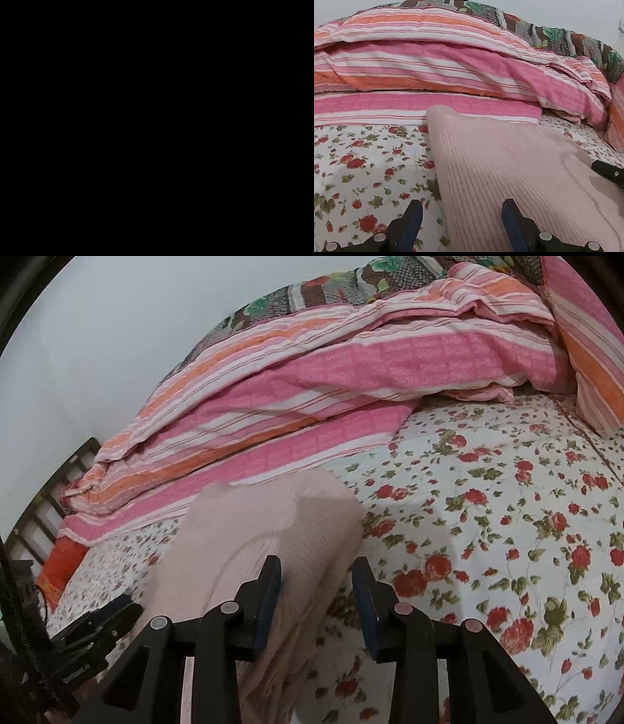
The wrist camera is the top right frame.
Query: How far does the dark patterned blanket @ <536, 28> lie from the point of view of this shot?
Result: 516 mm
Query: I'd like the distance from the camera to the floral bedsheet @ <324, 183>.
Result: 142 mm
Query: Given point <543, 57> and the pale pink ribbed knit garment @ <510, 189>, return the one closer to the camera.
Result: the pale pink ribbed knit garment @ <510, 189>
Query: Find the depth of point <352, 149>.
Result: 208 mm
